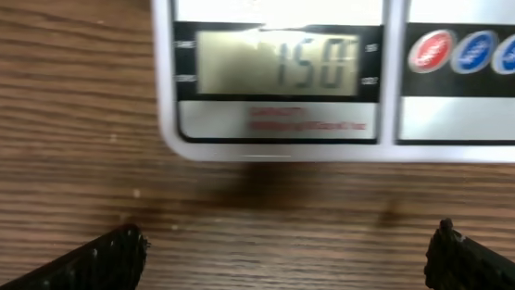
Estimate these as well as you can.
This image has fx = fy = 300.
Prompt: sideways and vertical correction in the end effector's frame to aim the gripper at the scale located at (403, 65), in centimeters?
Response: Right 3.8 centimeters; up 5.0 centimeters

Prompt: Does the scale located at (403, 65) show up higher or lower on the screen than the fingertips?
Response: Higher

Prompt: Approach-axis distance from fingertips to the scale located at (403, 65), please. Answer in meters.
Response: About 0.029 meters

